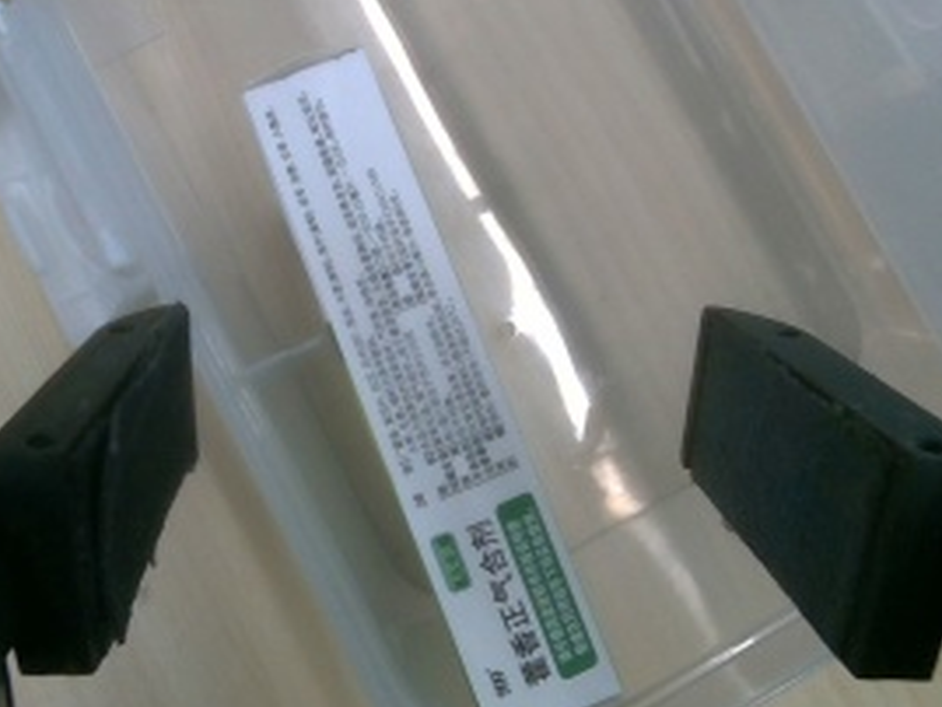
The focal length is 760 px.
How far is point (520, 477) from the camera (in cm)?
15.2
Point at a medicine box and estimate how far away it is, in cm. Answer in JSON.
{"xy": [425, 407], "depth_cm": 15.4}
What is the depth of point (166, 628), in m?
0.242
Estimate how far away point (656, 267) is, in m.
0.257
